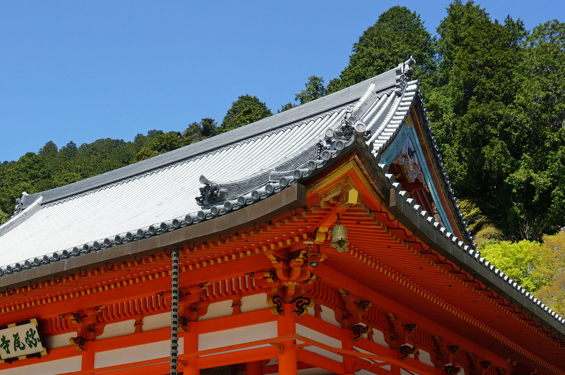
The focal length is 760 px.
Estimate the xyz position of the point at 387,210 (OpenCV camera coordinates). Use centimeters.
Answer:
(128, 29, 953)

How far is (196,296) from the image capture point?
11602mm

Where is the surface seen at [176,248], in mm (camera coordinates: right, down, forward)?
(-1388, 797, 9825)

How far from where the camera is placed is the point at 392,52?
5366 cm

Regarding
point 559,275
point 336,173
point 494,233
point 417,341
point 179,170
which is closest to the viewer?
point 336,173

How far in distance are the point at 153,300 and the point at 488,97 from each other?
127 feet

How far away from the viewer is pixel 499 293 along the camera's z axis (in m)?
12.7

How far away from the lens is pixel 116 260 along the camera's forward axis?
10.3 m

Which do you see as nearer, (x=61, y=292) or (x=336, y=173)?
(x=336, y=173)

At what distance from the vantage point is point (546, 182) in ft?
144

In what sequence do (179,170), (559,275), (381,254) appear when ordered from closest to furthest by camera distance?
(381,254), (179,170), (559,275)

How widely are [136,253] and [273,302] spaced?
2098mm

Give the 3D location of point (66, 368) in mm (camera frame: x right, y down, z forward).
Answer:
(-3796, 3171, 12975)

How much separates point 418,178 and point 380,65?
38.5m

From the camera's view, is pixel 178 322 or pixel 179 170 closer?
pixel 178 322

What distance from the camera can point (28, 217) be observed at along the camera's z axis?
21715mm

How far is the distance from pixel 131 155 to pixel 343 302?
54382mm

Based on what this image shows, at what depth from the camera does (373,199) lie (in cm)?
943

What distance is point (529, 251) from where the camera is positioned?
116ft

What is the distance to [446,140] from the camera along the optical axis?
160ft

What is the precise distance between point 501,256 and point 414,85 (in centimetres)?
2100

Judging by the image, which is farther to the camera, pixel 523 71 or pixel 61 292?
pixel 523 71

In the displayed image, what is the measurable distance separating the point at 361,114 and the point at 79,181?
10013 millimetres
